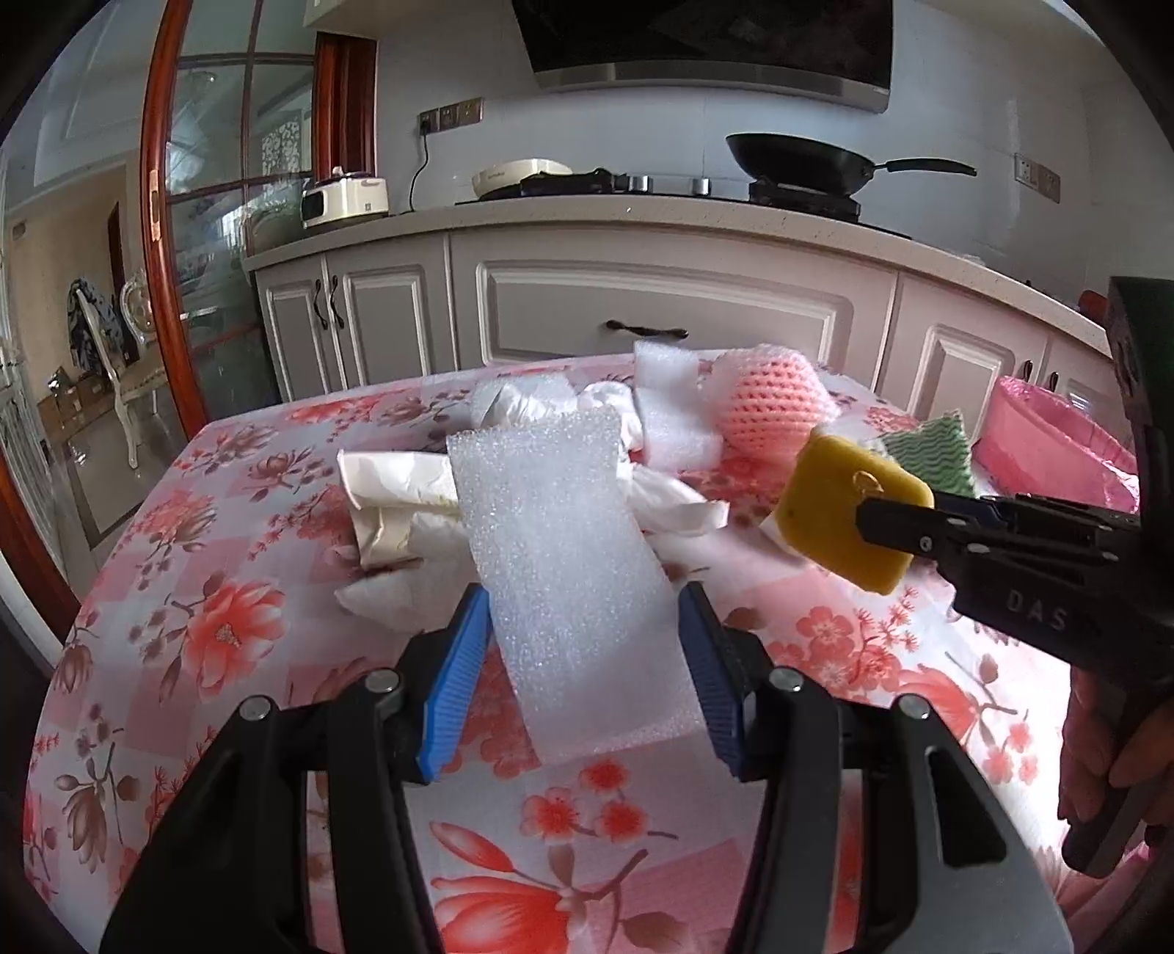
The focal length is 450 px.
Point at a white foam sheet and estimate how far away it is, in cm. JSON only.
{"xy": [566, 558], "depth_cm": 12.5}
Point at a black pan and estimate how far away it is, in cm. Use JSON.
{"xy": [800, 158], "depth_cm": 56.7}
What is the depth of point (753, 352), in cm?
29.4
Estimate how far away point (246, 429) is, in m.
0.383
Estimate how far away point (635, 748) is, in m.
0.150
